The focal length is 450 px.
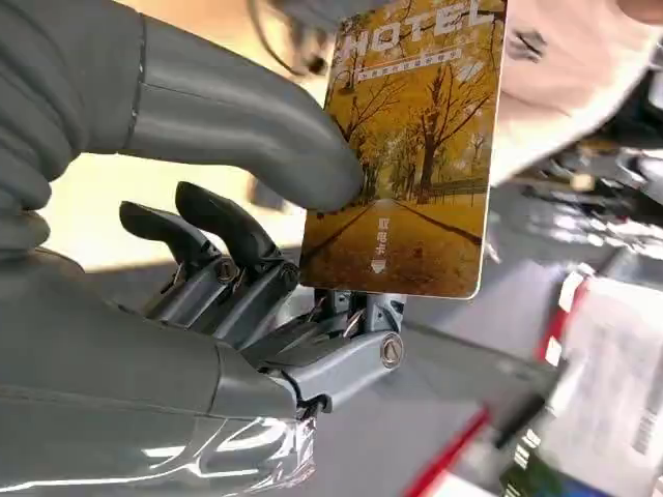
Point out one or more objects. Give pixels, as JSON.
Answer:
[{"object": "card", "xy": [410, 145]}]

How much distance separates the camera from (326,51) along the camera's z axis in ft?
1.843

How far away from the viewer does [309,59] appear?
544 millimetres

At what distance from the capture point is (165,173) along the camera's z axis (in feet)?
1.427

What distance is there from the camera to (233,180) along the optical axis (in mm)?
495

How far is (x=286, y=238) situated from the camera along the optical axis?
0.579 meters

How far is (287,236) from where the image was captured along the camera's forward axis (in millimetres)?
578

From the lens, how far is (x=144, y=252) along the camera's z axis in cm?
43.8

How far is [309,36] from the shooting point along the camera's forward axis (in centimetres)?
53.7
